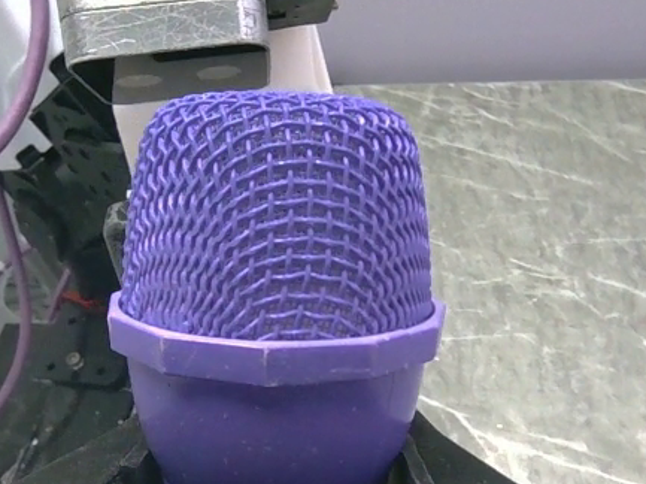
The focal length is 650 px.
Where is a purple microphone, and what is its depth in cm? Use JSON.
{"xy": [278, 314], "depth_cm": 7.8}
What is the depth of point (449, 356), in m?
0.436
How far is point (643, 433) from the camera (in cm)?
38.4
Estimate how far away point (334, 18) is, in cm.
62.1
